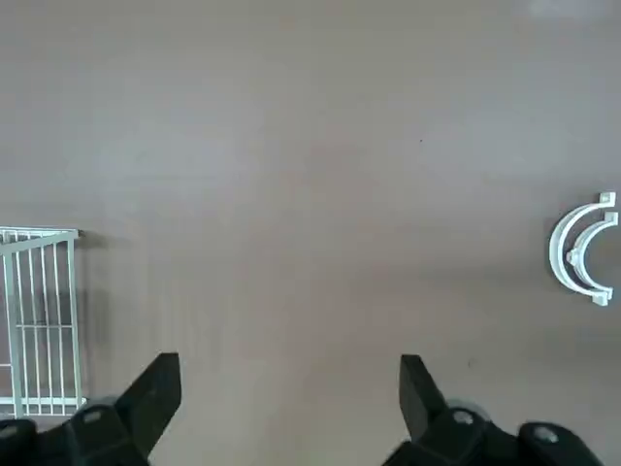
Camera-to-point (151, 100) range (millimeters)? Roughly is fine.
Depth: 592 mm.
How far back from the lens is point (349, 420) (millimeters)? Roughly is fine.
Depth: 666 mm.
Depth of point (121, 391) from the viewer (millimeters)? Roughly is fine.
Point (121, 391) sits about 647 mm away.
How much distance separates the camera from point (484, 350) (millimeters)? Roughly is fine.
Approximately 657 mm.
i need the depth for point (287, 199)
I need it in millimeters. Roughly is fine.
Roughly 617 mm from the viewpoint.
